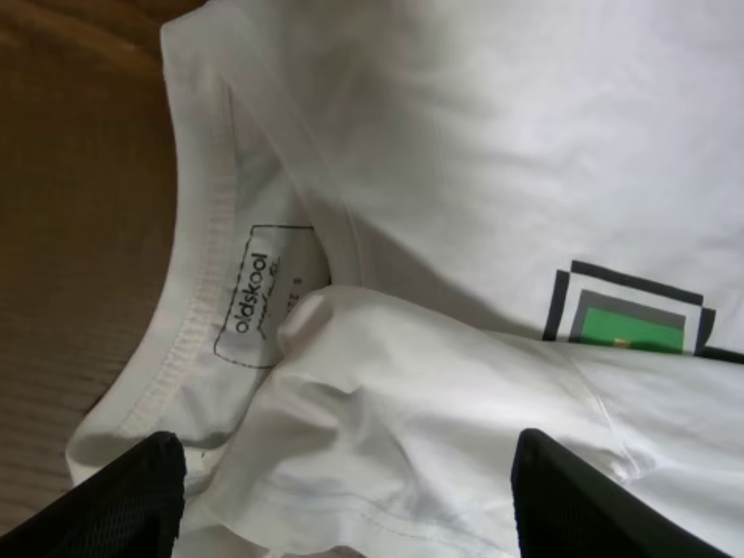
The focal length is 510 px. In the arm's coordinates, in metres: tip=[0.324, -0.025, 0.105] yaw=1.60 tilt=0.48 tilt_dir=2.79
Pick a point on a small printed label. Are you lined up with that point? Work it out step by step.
Small printed label: pixel (253, 293)
Going straight down, the gripper lands at: (284, 366)
Gap right in the image: about -0.010 m
Gap up in the image: about 0.026 m
Image right, in the arm's axes = (cos(yaw), sin(yaw)) = (cos(1.60), sin(1.60)) = (-0.029, 1.000)
Image up, in the arm's axes = (-sin(yaw), cos(yaw)) = (-1.000, -0.029)
Move = gap right * image right + gap up * image up = -0.010 * (-0.029, 1.000) + 0.026 * (-1.000, -0.029) = (-0.026, -0.011) m
Target = tip + move = (0.324, -0.025) + (-0.026, -0.011) = (0.298, -0.036) m
Distance to move = sqrt((-0.026)^2 + (-0.011)^2) = 0.028 m
Lined up (within 0.02 m)? 0.028 >= 0.02, so no
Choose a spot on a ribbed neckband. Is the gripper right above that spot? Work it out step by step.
Ribbed neckband: pixel (186, 277)
Going straight down, the gripper lands at: (284, 366)
Gap right in the image: about -0.037 m
Gap up in the image: about 0.032 m
Image right, in the arm's axes = (cos(yaw), sin(yaw)) = (cos(1.60), sin(1.60)) = (-0.029, 1.000)
Image up, in the arm's axes = (-sin(yaw), cos(yaw)) = (-1.000, -0.029)
Move = gap right * image right + gap up * image up = -0.037 * (-0.029, 1.000) + 0.032 * (-1.000, -0.029) = (-0.031, -0.038) m
Target = tip + move = (0.324, -0.025) + (-0.031, -0.038) = (0.293, -0.063) m
Distance to move = sqrt((-0.031)^2 + (-0.038)^2) = 0.049 m
Lined up (within 0.02 m)? 0.049 >= 0.02, so no
